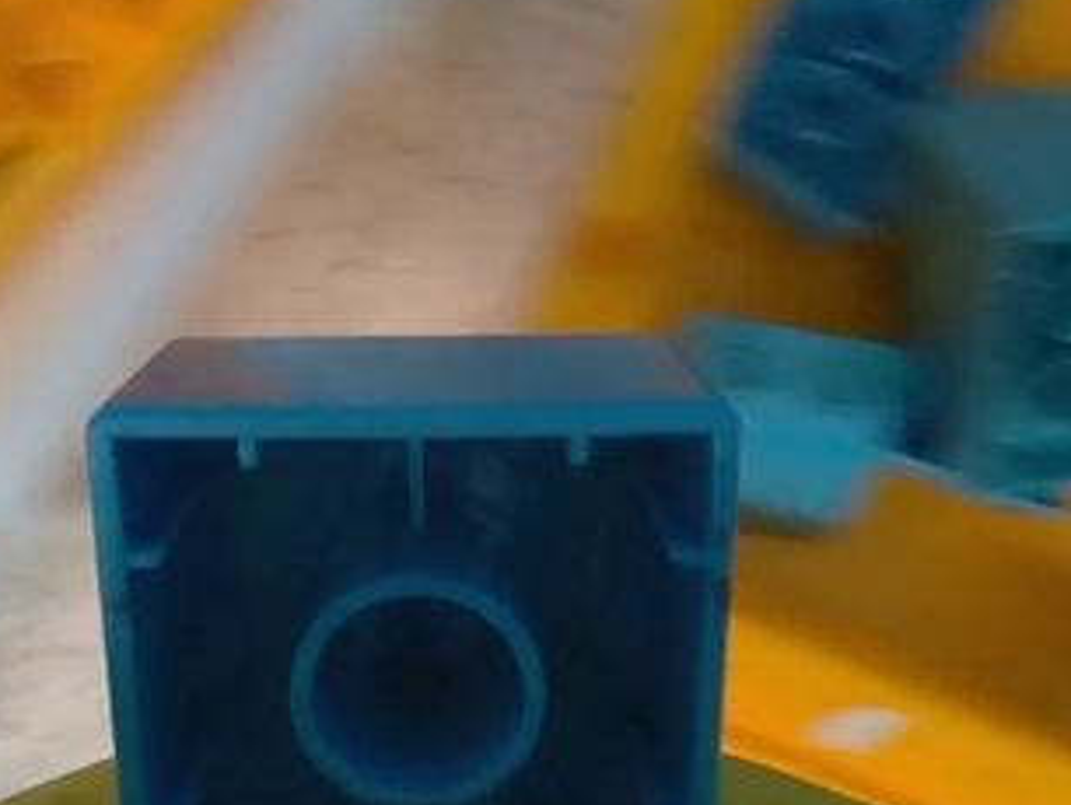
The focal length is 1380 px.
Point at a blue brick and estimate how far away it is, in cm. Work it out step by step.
Location: (414, 575)
Opposite edges: (117, 743), (715, 743)
Apparent span = 715 − 117 = 598 px
Actual span ≈ 2.8 cm
Distance = focal length × actual span ÷ apparent span = 1380 × 2.8 ÷ 598 = 6.5 cm
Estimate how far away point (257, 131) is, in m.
0.163
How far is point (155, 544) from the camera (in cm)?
6.5
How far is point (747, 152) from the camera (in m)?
0.217
